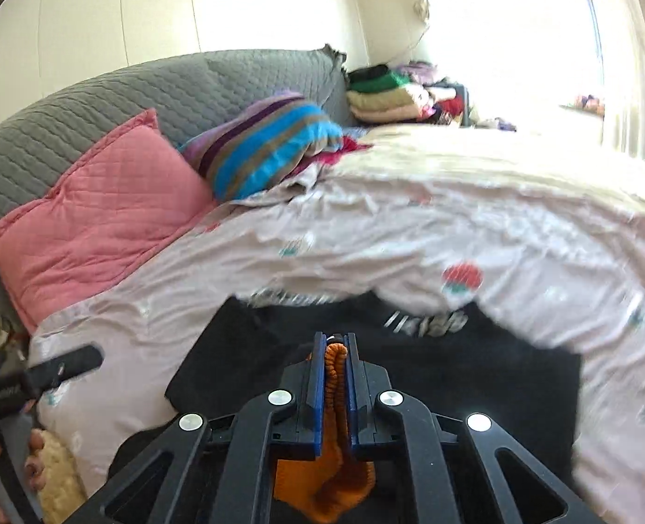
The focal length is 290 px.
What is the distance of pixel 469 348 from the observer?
0.862ft

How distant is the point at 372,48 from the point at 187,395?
2.998 m

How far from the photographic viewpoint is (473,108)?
2.042m

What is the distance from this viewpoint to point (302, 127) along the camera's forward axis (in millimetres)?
881

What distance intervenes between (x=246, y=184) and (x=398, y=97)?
1.328m

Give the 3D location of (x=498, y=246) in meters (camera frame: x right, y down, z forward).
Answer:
(0.291, -0.028, 0.409)

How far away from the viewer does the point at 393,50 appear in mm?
2099

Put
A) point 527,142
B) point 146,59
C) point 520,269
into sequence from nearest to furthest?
point 520,269 → point 146,59 → point 527,142

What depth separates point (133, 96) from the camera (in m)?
0.681

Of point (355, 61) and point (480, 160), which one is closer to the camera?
point (480, 160)

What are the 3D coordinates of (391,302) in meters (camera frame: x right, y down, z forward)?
(0.088, 0.051, 0.356)

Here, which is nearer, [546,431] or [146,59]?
[546,431]

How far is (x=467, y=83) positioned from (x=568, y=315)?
2578mm

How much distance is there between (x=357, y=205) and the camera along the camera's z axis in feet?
1.983

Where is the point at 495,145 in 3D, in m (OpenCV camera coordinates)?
(0.742, -0.515, 1.001)

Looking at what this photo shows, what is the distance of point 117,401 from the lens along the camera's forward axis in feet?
0.874

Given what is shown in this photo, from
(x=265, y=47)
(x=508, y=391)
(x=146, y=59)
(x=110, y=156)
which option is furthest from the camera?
(x=265, y=47)

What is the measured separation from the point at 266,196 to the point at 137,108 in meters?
0.580

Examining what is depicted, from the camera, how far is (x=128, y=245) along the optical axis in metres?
0.602

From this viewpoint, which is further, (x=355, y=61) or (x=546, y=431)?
(x=355, y=61)

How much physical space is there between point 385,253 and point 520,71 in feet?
8.528

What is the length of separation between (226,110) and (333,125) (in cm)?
43.6

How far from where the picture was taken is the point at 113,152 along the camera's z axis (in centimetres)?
61.3
